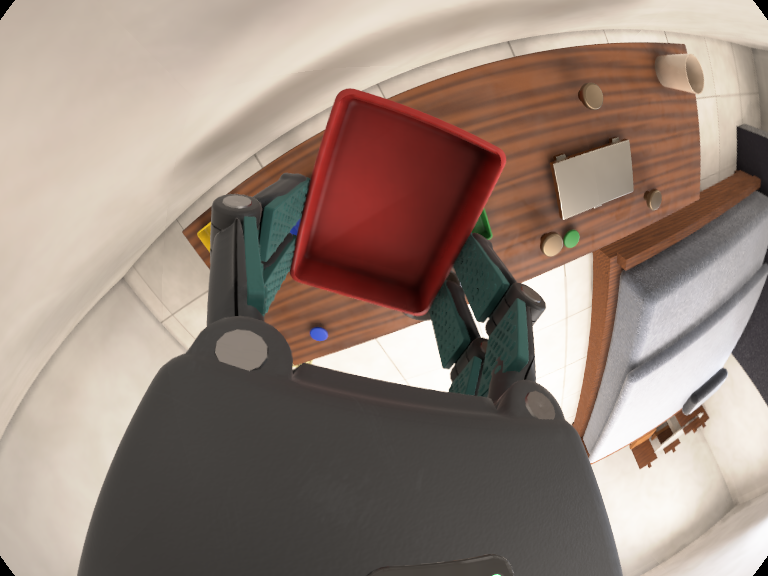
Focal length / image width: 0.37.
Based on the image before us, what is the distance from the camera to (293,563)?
0.02m

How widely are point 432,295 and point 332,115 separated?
10.1cm

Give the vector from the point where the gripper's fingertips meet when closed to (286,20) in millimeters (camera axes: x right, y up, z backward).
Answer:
(-90, 244, -43)

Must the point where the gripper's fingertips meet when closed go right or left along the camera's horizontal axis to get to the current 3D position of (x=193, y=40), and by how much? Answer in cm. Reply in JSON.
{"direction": "left", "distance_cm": 14.2}

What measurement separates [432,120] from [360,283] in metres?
0.09

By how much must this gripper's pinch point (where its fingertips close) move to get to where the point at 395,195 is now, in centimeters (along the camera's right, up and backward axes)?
(1.0, 3.6, -1.2)

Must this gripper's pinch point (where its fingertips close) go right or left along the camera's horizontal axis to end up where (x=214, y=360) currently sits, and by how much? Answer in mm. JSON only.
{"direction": "left", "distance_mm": 20}

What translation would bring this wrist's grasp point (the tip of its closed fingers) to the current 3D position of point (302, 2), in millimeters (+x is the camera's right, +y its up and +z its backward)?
(-69, 242, -22)

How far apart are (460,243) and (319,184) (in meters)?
0.07

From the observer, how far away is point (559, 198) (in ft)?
1.23

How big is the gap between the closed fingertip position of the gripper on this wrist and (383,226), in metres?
0.03

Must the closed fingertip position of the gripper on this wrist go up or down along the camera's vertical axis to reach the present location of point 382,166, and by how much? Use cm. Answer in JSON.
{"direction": "up", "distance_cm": 4.8}

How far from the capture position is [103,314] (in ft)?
3.80

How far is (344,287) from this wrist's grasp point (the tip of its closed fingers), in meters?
0.03

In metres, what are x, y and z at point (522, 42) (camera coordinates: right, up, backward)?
(0.584, 1.035, -0.765)

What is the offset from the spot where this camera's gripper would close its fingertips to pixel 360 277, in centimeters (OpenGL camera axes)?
(-1.0, -0.6, -3.5)

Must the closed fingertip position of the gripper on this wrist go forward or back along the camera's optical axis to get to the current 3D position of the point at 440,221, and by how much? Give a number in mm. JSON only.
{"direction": "forward", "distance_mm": 20}

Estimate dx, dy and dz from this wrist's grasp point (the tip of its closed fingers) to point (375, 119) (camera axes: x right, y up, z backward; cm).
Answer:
(0.0, 6.8, 1.0)

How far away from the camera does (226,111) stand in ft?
1.11

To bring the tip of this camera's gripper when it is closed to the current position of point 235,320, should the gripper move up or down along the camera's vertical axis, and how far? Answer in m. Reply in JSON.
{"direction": "down", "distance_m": 0.018}
